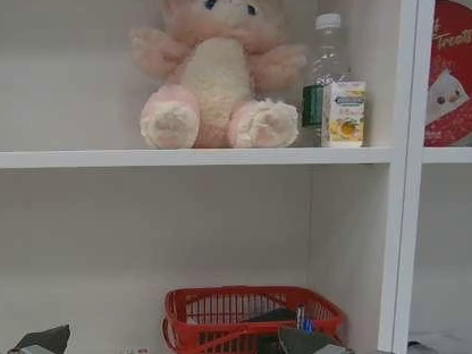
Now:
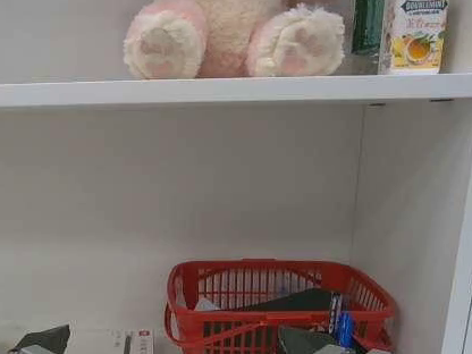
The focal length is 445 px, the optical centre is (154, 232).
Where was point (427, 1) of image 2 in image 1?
[351, 98]
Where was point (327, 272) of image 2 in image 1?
[290, 295]
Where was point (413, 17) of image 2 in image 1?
[342, 108]
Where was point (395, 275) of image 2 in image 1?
[342, 292]
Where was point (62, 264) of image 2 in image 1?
[70, 295]
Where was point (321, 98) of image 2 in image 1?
[284, 163]
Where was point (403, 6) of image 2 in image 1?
[335, 100]
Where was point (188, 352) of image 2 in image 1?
out of view
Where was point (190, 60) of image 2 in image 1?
[190, 135]
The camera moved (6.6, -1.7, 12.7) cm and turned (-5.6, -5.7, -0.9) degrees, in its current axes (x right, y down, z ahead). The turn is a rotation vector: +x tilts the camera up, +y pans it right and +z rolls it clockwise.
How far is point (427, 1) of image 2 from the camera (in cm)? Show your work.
Same point in image 1: (351, 98)
Lens distortion: small
Corrected for the turn = (351, 98) rotated by (5.6, 5.7, 0.9) degrees = (418, 44)
Disparity in y = 44 - 1 = 43 px
Pixels from centre = 44 - 232 = -188 px
Depth = (focal length * move down - pixels from centre * move ahead) / disparity = (445 * (-1.7) - (-188) * 12.7) / 43 = (-756.5 - (-2387.6)) / 43 = 1631.1 / 43 = 37.9 cm
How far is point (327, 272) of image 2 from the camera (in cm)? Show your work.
Same point in image 1: (290, 295)
Lens distortion: small
Corrected for the turn = (290, 295) rotated by (5.6, 5.7, 0.9) degrees = (338, 255)
Disparity in y = 255 - 272 = -17 px
Pixels from centre = 255 - 232 = 23 px
Depth = (focal length * move down - pixels from centre * move ahead) / disparity = (445 * (-1.7) - 23 * 12.7) / (-17) = (-756.5 - 292.1) / (-17) = -1048.6 / (-17) = 61.7 cm
